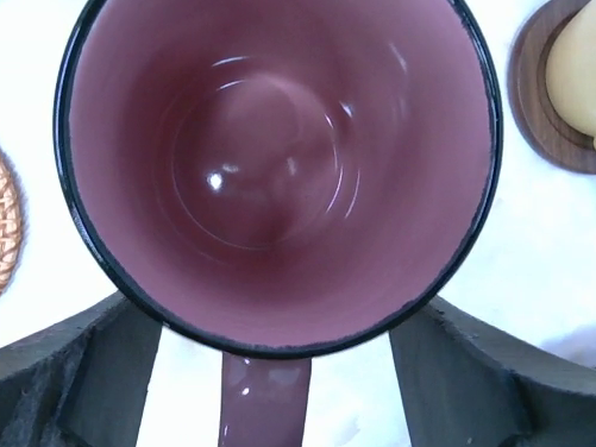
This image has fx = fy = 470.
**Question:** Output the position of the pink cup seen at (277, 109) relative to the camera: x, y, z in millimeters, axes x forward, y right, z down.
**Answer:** [141, -3, -33]

